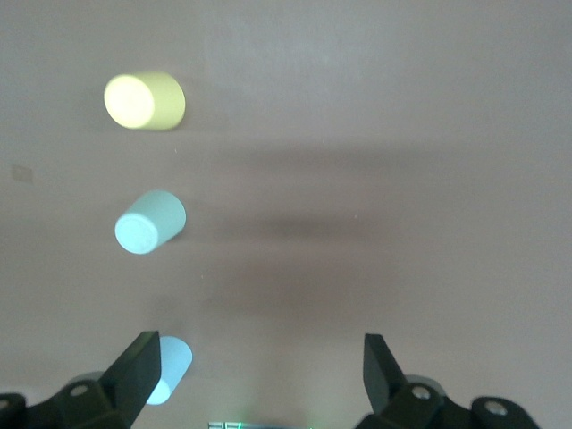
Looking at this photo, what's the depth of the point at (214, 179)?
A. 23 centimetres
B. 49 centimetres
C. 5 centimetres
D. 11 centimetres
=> B. 49 centimetres
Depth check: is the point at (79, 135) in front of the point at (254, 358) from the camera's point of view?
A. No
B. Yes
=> B. Yes
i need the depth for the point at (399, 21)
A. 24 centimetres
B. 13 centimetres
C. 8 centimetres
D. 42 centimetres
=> D. 42 centimetres
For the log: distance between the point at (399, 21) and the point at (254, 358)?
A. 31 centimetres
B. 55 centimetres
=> B. 55 centimetres
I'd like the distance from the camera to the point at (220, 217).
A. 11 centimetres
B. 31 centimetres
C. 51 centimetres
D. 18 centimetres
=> C. 51 centimetres
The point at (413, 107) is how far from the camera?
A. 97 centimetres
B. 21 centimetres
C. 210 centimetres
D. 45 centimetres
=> D. 45 centimetres
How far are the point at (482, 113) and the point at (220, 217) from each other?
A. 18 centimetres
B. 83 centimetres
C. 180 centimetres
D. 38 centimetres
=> D. 38 centimetres
